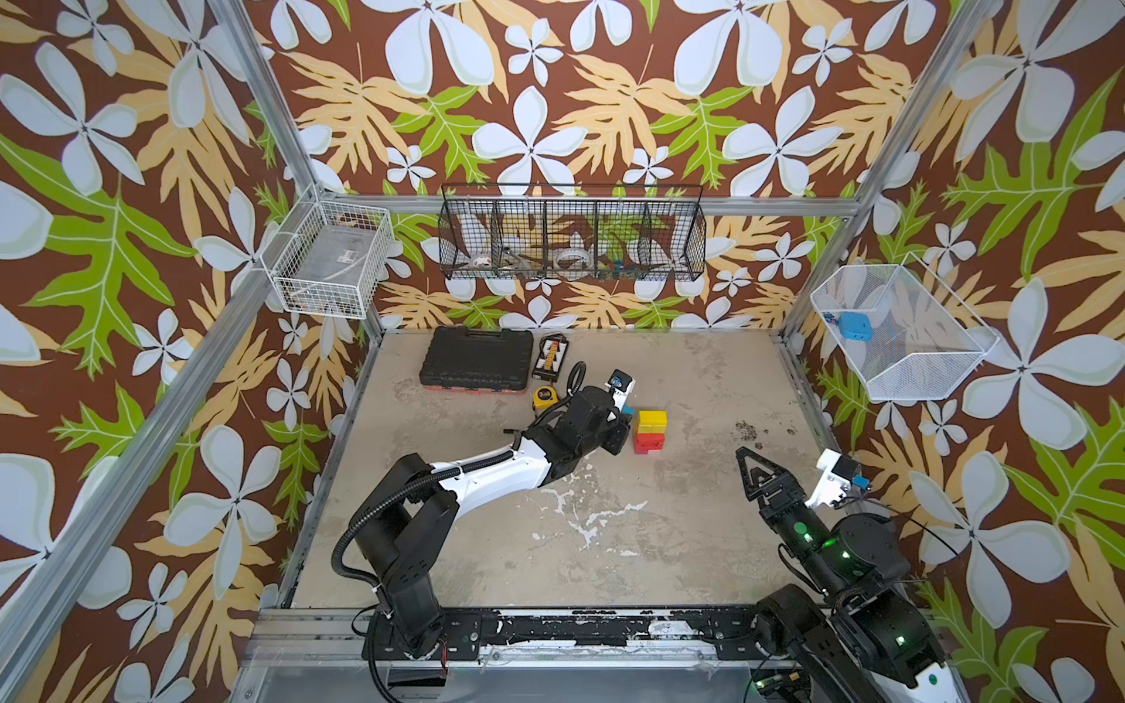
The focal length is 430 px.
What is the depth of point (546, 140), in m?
0.852
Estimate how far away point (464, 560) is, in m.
0.840
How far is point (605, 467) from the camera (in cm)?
96.5
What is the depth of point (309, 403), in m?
0.941
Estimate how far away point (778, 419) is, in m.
1.045
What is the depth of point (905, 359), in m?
0.680
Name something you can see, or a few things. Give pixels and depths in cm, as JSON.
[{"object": "white wire basket", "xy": [328, 258], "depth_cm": 86.9}, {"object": "black wire basket", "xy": [530, 231], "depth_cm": 100.6}, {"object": "white mesh basket", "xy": [907, 336], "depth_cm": 83.0}, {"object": "black tool case", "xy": [464, 359], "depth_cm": 110.5}, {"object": "blue object in basket", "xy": [853, 324], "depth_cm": 87.8}]
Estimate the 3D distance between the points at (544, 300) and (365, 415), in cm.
55.1
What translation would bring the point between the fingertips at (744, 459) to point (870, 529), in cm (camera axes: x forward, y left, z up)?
-18.0, -6.8, -4.5
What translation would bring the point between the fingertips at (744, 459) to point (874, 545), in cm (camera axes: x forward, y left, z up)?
-19.3, -6.2, -5.9
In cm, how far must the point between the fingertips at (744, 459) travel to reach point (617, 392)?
22.6
